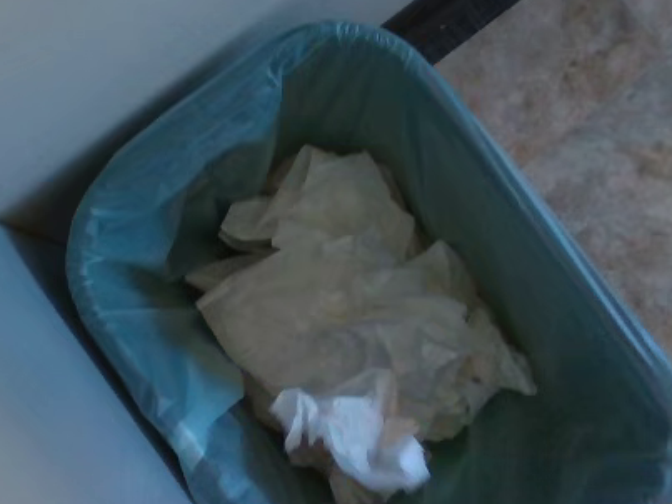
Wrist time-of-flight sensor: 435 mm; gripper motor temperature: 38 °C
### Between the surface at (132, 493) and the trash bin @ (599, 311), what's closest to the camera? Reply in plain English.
It looks like the surface at (132, 493) is nearer.

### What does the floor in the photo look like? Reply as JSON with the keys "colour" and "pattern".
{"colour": "beige-brown", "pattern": "mottled"}

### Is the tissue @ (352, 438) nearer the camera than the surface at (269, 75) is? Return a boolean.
false

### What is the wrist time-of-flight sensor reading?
The wrist time-of-flight sensor reads 435 mm.

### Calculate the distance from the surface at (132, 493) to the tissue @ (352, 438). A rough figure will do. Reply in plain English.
25 cm or so.

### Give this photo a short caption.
Crumpled paper in a lined bin

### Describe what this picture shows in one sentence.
A bin with a blue-green plastic liner, seen from above, holds crumpled tan paper and a smaller crumpled white piece.

